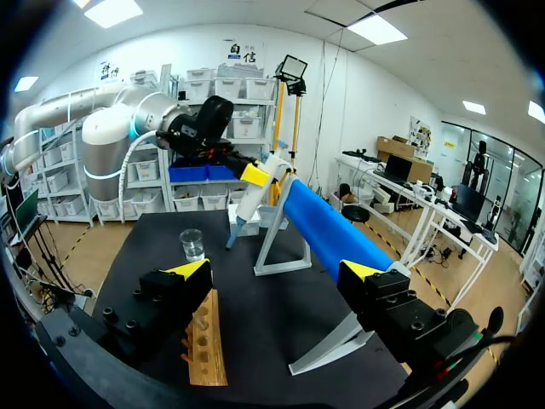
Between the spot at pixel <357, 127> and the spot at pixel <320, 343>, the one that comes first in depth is the spot at pixel <320, 343>.
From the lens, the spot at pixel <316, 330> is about 306mm away.
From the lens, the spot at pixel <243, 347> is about 262mm away.
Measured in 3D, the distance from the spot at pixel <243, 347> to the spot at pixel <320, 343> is 178mm.
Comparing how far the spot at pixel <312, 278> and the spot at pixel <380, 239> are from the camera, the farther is the spot at pixel <380, 239>.
